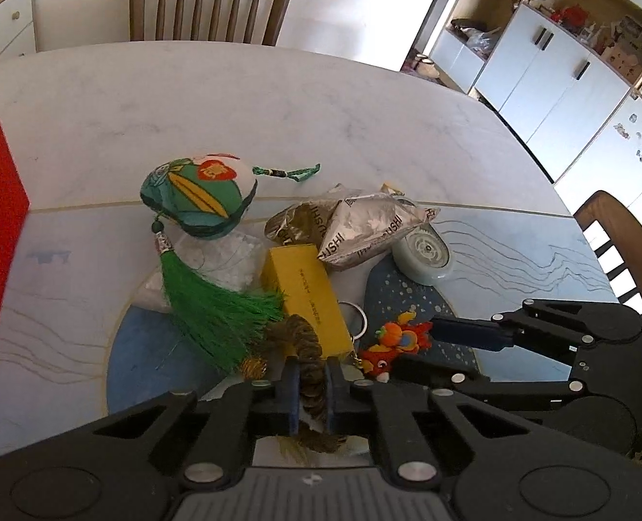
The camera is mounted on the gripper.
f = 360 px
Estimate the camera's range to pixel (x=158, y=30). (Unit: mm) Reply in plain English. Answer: The camera depth at pixel (x=158, y=30) is 807 millimetres.
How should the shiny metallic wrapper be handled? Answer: Grip it lightly so it isn't crushed or torn.
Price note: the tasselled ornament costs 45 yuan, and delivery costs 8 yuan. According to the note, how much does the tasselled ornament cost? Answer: The tasselled ornament costs 45 yuan.
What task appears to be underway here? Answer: The grippers seem to be picking up or sorting small items from a pile on the table.
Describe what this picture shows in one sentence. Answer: Black robot grippers reach toward a small pile of mixed items on a round, marble-patterned table, with white cabinets and wooden chairs in the background.
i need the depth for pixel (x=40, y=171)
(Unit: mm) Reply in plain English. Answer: The depth of pixel (x=40, y=171) is 227 millimetres.
